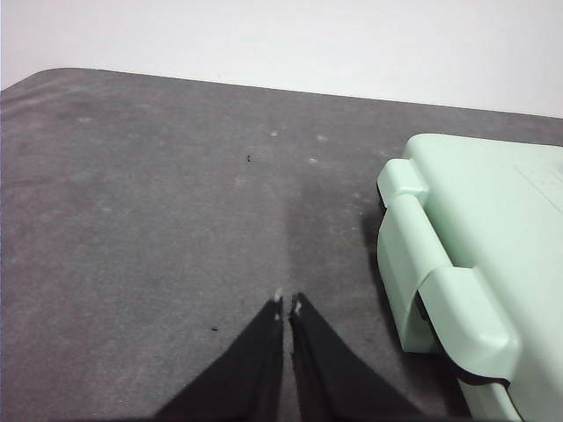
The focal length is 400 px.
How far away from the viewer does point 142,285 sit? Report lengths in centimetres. 27.5 centimetres
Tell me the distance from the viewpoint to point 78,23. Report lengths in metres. 0.618 metres
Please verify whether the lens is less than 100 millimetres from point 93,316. No
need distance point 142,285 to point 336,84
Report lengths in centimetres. 52.2 centimetres
